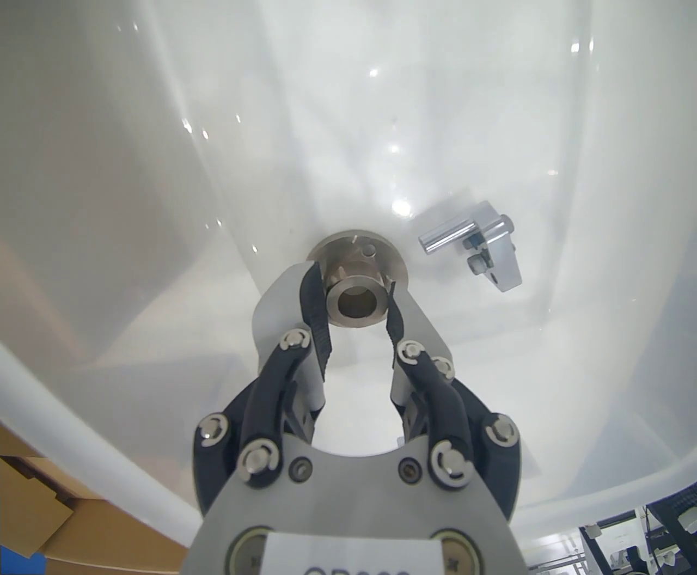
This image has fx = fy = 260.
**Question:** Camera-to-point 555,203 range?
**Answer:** around 0.126 metres

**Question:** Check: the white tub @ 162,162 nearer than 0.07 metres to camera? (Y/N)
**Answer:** N

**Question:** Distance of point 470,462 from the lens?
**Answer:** around 0.059 metres

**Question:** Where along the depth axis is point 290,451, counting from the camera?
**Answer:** around 0.064 metres

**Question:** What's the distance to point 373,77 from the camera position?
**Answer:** around 0.101 metres

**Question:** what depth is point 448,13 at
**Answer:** around 0.090 metres

